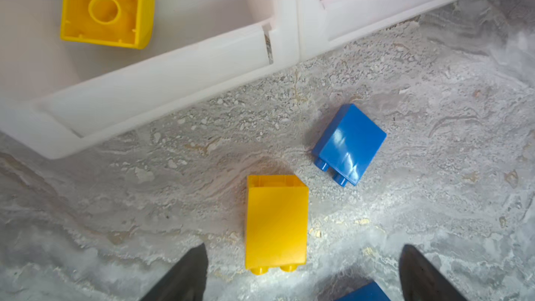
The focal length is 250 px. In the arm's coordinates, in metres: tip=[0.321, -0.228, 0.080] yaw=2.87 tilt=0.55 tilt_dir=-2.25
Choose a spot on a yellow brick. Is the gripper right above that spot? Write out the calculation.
Yellow brick: pixel (276, 221)
Where the gripper would land: (282, 221)
Error right in the image ≈ -0.003 m
Error up in the image ≈ 0.000 m
Image right, in the arm's axes = (cos(yaw), sin(yaw)) = (cos(2.87), sin(2.87)) = (-0.963, 0.268)
Image up, in the arm's axes = (-sin(yaw), cos(yaw)) = (-0.268, -0.963)
Move = error right × image right + error up × image up = -0.003 × (-0.963, 0.268) + 0.000 × (-0.268, -0.963) = (0.003, -0.001) m
Target = tip + move = (0.321, -0.228) + (0.003, -0.001) = (0.324, -0.229) m
Length of the move = √(0.003² + (-0.001)²) = 0.003 m
Lined up (within 0.02 m)? 0.003 < 0.02, so yes
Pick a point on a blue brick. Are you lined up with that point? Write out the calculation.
Blue brick: pixel (349, 143)
Where the gripper would land: (282, 221)
Error right in the image ≈ 0.045 m
Error up in the image ≈ 0.035 m
Image right, in the arm's axes = (cos(yaw), sin(yaw)) = (cos(2.87), sin(2.87)) = (-0.963, 0.268)
Image up, in the arm's axes = (-sin(yaw), cos(yaw)) = (-0.268, -0.963)
Move = error right × image right + error up × image up = 0.045 × (-0.963, 0.268) + 0.035 × (-0.268, -0.963) = (-0.053, -0.022) m
Target = tip + move = (0.321, -0.228) + (-0.053, -0.022) = (0.268, -0.250) m
Length of the move = √((-0.053)² + (-0.022)²) = 0.057 m
Lined up (within 0.02 m)? 0.057 ≥ 0.02, so no
